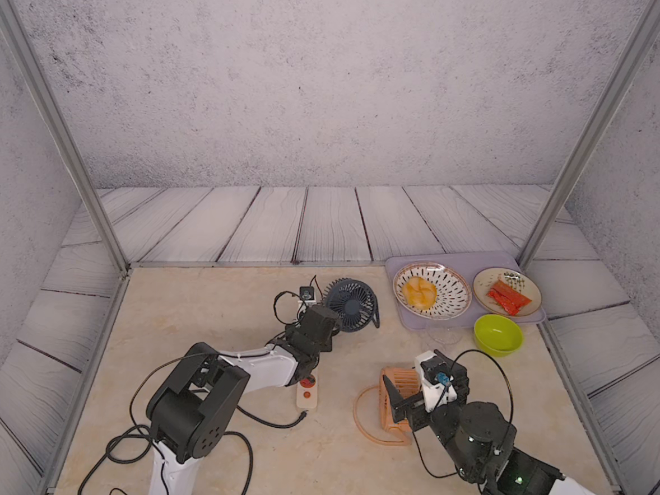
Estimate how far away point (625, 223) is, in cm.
88.3
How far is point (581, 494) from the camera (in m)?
0.537
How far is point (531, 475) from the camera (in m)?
0.572
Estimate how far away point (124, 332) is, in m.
1.096
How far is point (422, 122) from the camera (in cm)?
95.3
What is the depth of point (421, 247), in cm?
123.2
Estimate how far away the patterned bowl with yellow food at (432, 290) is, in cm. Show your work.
Endpoints: (394, 281), (471, 299)
Real span ≈ 20.4 cm
Span in pixels = √((471 − 394)² + (299 − 281)²) = 79 px
Focal length ≈ 420 px
Distance from the camera = focal length × real span / span in pixels = 420 × 20.4 / 79 = 108.5 cm
